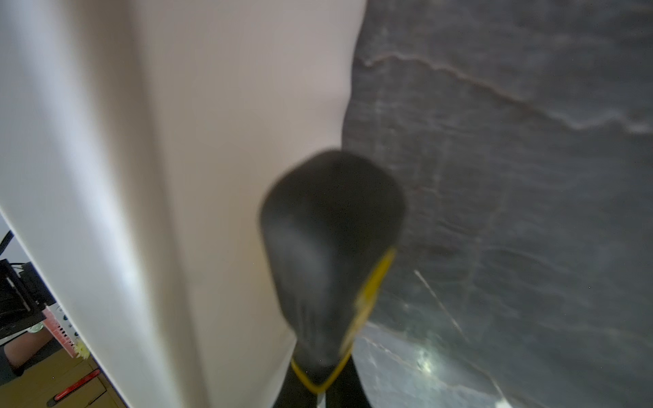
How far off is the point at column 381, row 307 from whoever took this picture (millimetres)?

~94 millimeters.

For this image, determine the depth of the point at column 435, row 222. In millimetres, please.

~71 millimeters.

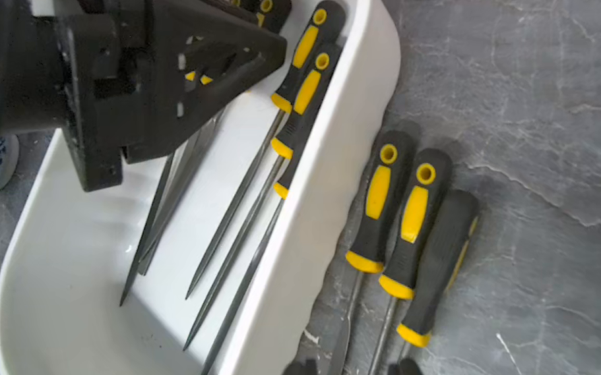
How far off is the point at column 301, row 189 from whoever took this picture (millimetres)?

~159 millimeters.

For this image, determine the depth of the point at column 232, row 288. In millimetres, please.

~254 millimeters.

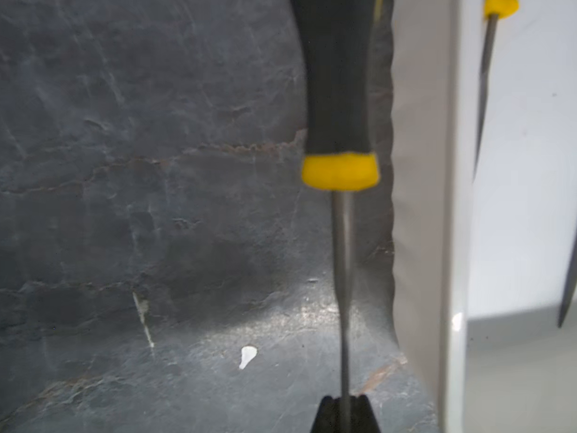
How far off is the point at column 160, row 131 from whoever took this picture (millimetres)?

~125 millimeters.

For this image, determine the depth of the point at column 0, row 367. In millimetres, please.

~133 millimeters.

